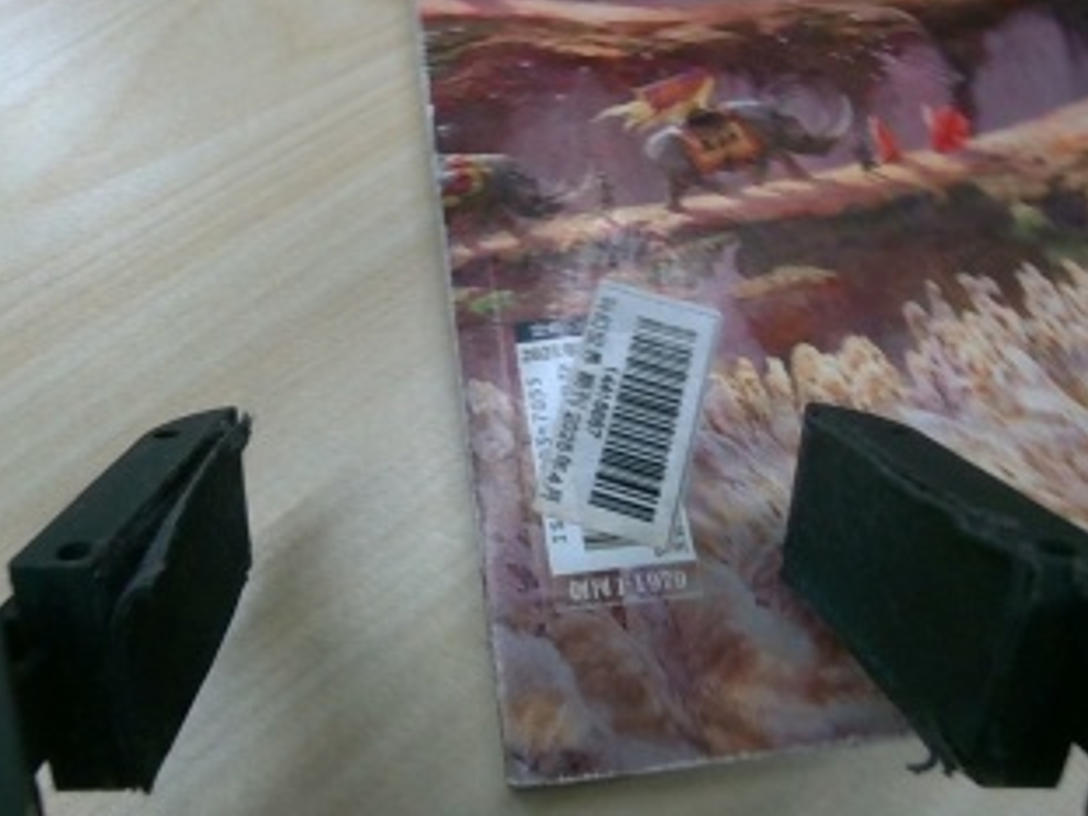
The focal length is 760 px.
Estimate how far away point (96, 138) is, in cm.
14.7
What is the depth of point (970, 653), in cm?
6.5
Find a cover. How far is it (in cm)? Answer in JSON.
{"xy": [876, 166], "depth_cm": 13.1}
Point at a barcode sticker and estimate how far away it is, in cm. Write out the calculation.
Location: (613, 460)
Edges: (563, 397), (692, 429)
Span in pixels = √((692 − 563)² + (429 − 397)²) = 133 px
Actual span ≈ 2.0 cm
Depth = focal length × actual span ÷ span in pixels = 760 × 2.0 ÷ 133 = 11.4 cm
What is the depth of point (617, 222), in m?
0.132
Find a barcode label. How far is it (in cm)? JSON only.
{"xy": [585, 551], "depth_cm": 11.0}
